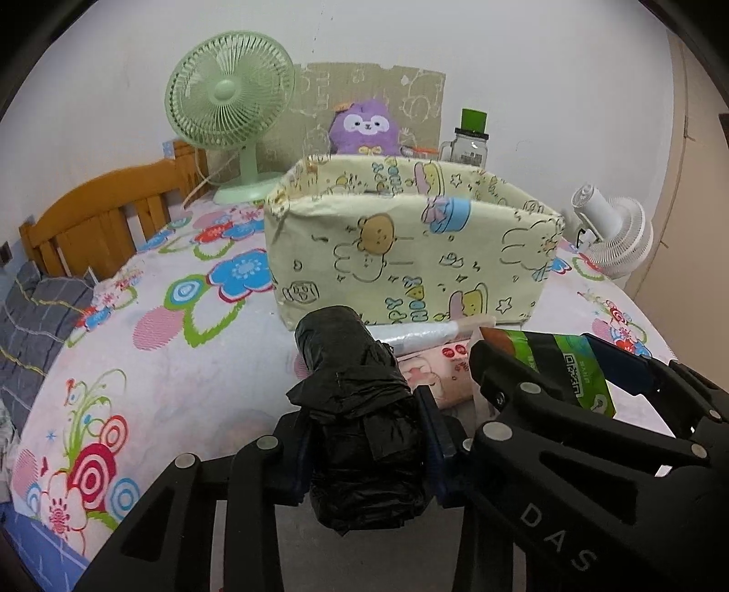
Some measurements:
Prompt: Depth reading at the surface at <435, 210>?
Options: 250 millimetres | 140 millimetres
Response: 140 millimetres

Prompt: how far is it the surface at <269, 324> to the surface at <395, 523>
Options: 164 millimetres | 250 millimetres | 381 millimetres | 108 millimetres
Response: 164 millimetres

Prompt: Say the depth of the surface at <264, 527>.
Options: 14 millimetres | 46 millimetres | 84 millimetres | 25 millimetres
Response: 46 millimetres

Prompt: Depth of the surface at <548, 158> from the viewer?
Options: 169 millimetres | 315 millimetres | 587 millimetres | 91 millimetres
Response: 587 millimetres

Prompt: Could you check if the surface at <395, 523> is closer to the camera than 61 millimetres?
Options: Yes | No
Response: No

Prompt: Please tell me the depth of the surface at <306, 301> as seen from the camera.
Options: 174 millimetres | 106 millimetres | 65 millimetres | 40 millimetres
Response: 174 millimetres

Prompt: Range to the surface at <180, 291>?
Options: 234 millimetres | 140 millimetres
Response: 234 millimetres

